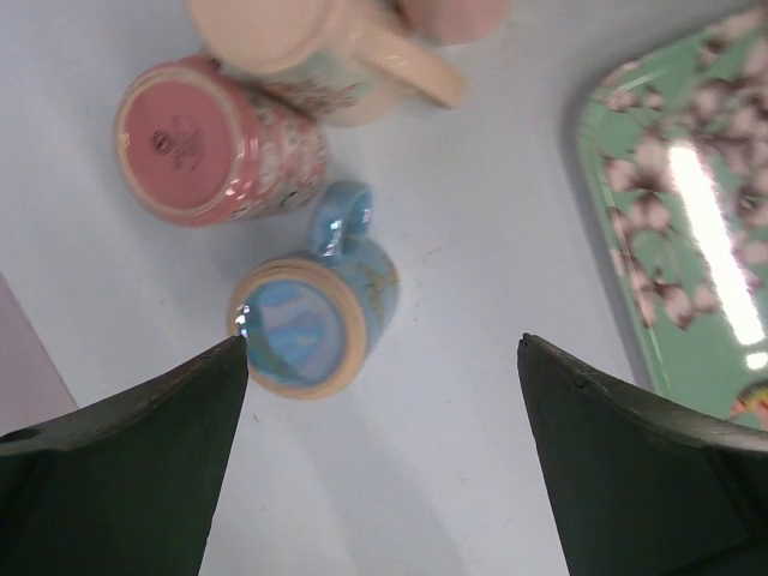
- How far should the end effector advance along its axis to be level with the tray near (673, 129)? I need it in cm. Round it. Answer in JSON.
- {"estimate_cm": 19}
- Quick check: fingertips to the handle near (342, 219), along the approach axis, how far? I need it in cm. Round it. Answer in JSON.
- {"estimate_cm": 12}
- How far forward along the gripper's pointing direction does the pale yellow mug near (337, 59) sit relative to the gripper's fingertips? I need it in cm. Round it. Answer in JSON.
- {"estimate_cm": 14}
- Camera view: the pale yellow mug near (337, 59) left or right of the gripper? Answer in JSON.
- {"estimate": "left"}
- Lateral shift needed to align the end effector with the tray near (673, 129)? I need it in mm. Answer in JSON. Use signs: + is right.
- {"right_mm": 184}
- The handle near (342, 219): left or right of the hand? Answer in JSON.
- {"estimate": "left"}
